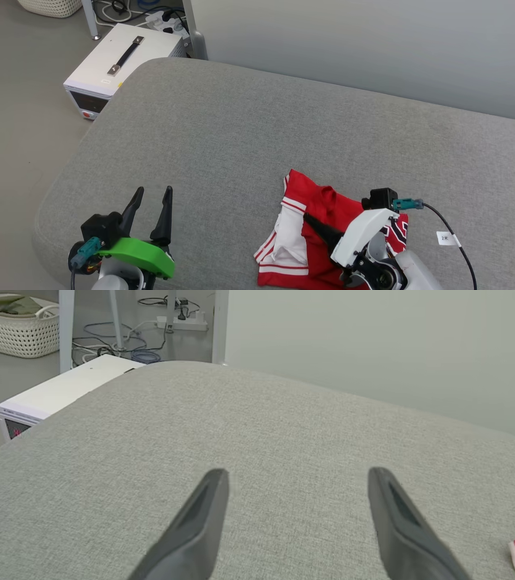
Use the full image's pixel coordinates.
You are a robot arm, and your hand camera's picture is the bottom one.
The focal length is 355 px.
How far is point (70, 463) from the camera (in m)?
0.29
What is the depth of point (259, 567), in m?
0.24
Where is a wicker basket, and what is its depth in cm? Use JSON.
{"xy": [12, 326], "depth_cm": 110.8}
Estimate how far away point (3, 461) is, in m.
0.30
